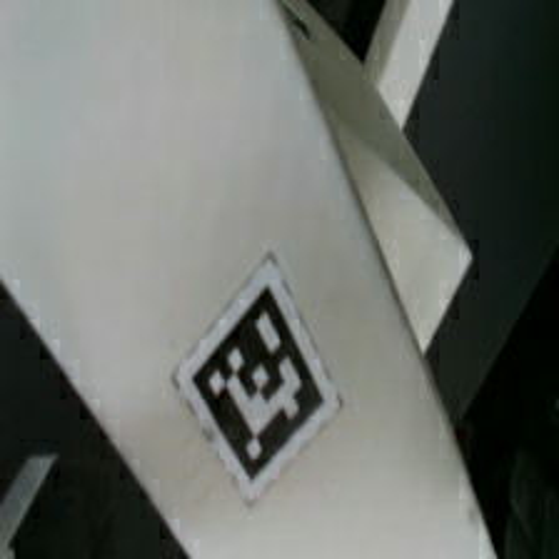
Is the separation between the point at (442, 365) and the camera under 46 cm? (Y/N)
Y

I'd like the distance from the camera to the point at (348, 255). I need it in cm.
7.4

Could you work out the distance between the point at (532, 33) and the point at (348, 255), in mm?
235

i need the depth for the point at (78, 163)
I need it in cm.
6.8

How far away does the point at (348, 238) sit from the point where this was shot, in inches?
2.9

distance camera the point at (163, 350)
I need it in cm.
7.7

